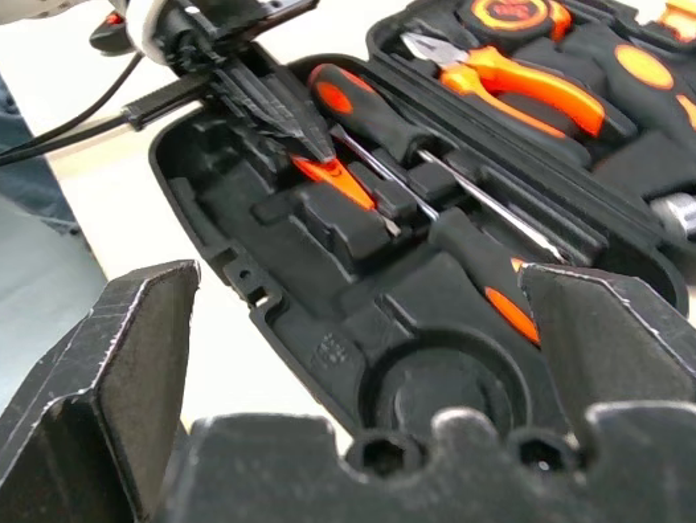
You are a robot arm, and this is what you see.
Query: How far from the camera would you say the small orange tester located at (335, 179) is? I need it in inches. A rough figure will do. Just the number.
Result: 10
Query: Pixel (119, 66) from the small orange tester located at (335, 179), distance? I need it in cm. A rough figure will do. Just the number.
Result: 23
